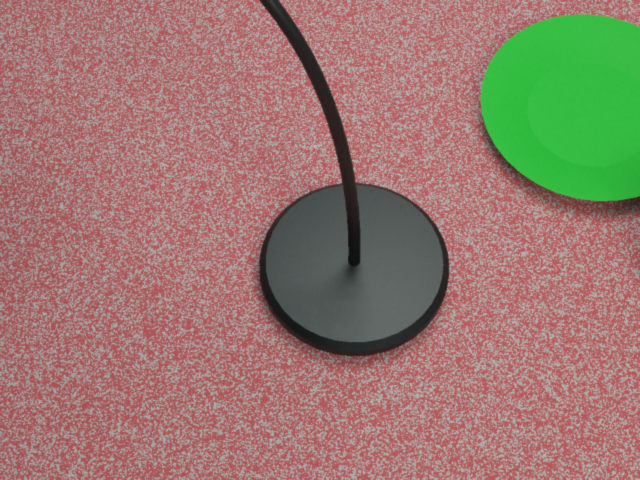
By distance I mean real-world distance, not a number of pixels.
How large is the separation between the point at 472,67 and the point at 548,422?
303 mm

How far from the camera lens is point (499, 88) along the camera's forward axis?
1.071 meters

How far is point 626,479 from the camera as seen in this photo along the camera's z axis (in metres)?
0.933

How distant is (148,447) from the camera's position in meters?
0.943

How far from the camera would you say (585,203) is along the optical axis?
1.037 meters

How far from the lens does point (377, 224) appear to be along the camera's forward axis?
1007 mm

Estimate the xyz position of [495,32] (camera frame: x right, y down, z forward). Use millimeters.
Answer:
(142, -168, 1113)

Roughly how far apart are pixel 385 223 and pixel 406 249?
0.026 metres

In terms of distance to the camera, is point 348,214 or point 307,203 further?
point 307,203

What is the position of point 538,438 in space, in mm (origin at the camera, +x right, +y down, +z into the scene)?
(151, 137, 947)

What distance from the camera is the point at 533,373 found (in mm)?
970

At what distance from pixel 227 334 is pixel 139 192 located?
5.41 inches

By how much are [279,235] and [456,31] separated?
0.244 metres

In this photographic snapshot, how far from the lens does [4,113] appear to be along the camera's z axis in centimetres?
107.4

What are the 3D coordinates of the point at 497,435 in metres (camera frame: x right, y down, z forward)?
(0.123, 0.135, 0.948)

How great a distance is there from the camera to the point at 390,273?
3.240 feet

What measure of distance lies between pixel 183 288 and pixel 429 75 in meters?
0.266

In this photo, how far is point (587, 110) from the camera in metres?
1.072

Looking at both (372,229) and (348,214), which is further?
(372,229)

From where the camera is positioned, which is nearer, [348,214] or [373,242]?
[348,214]

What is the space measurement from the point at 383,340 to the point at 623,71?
310 millimetres
